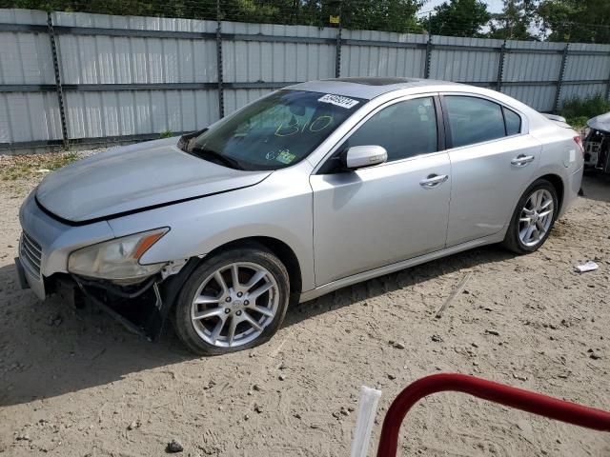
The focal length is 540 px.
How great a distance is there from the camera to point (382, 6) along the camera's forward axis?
41.0 ft

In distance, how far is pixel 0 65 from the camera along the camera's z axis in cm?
827

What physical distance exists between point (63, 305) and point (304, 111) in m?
2.24

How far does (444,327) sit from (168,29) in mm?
7806

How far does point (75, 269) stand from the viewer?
2936 mm

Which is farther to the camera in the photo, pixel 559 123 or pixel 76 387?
pixel 559 123

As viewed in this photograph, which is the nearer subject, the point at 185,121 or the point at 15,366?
the point at 15,366

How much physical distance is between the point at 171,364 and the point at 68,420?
2.16 ft

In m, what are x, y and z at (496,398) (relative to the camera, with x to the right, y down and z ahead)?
(0.54, 0.48, 1.52)

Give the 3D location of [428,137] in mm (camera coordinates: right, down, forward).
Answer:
(942, -695, 4117)

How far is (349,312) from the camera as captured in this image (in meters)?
3.96

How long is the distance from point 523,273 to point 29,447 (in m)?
3.93

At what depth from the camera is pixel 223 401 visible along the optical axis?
298 cm

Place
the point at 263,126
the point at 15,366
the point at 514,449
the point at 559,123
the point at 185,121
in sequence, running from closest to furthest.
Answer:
1. the point at 514,449
2. the point at 15,366
3. the point at 263,126
4. the point at 559,123
5. the point at 185,121

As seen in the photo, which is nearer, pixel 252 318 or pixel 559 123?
pixel 252 318

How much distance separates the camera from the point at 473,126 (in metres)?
4.43

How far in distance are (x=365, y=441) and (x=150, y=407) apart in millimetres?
1600

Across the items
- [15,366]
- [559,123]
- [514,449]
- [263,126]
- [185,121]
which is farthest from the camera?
[185,121]

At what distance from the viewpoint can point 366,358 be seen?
3408 mm

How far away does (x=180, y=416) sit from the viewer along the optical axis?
2.86 metres

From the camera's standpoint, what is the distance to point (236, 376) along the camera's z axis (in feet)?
10.5

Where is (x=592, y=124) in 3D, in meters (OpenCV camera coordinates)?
(4.05, -1.47, 7.61)

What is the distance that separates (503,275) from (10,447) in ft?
12.5
